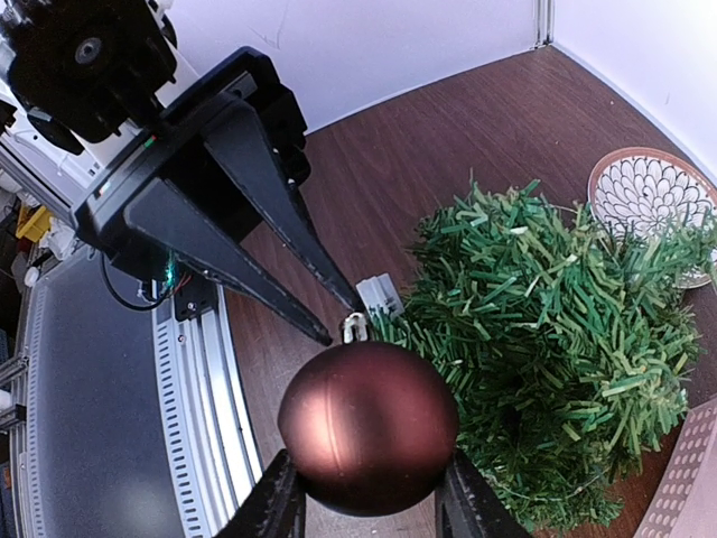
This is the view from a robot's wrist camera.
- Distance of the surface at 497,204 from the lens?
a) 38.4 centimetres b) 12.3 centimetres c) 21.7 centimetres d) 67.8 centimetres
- b
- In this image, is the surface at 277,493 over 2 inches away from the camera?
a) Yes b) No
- a
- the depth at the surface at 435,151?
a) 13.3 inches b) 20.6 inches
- b
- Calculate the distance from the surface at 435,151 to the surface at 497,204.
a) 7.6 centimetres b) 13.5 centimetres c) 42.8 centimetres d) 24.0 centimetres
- c
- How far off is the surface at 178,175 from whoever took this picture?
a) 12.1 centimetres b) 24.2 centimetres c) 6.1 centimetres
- a
